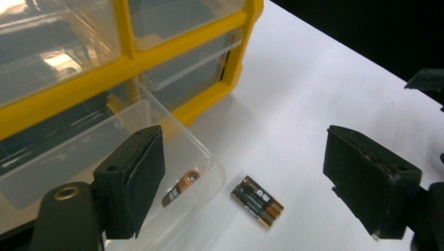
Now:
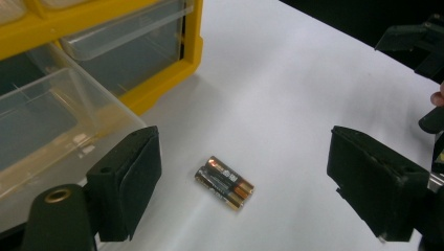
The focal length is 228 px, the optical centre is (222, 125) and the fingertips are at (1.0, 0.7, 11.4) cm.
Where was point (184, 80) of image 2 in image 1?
[221, 99]
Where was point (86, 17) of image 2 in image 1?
[162, 55]
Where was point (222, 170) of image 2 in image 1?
[256, 190]
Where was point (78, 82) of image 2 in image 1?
[149, 109]
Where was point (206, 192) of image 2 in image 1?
[241, 209]
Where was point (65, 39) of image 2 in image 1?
[143, 73]
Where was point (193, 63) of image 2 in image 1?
[231, 85]
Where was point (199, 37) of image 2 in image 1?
[241, 64]
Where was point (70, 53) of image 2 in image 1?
[145, 85]
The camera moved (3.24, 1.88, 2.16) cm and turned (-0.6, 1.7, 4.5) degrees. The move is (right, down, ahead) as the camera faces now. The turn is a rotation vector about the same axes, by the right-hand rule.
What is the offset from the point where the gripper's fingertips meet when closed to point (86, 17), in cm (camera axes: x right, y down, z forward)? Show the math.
Same point in image 1: (162, 55)
Lens distortion: small
With the camera's turn undone = (162, 55) rotated by (0.6, -1.7, -4.5) degrees = (149, 57)
Shift in x = 149 - 86 = 63 px
Pixels from centre = 149 - 222 = -73 px
Depth = (focal length · move right - pixels from centre · move ahead) / shift = (228 · 3.24 - (-73) · 2.16) / 63 = (738.72 - (-157.68)) / 63 = 896.4 / 63 = 14.2 cm
Right of the camera = (x - centre x) · depth / focal length = (86 - 222) · 14.2 / 228 = -8.5 cm
Down from the camera = (y - centre y) · depth / focal length = (17 - 125) · 14.2 / 228 = -6.7 cm
Offset = (right, down, depth) - fingertips = (-8.5, -6.7, 14.2) - (1.0, 0.7, 11.4) = (-9.5, -7.4, 2.8) cm
Between the fingers? no
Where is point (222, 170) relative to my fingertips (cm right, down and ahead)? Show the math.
Same point in image 1: (256, 190)
Lens distortion: small
With the camera's turn undone = (256, 190) rotated by (0.6, -1.7, -4.5) degrees = (254, 185)
Shift in x = 254 - 222 = 32 px
Pixels from centre = 254 - 222 = 32 px
Depth = (focal length · move right - pixels from centre · move ahead) / shift = (228 · 3.24 - 32 · 2.16) / 32 = (738.72 - 69.12) / 32 = 669.6 / 32 = 20.9 cm
Right of the camera = (x - centre x) · depth / focal length = (222 - 222) · 20.9 / 228 = 0.0 cm
Down from the camera = (y - centre y) · depth / focal length = (170 - 125) · 20.9 / 228 = 4.1 cm
Offset = (right, down, depth) - fingertips = (0.0, 4.1, 20.9) - (1.0, 0.7, 11.4) = (-1.0, 3.4, 9.5) cm
Between the fingers? no
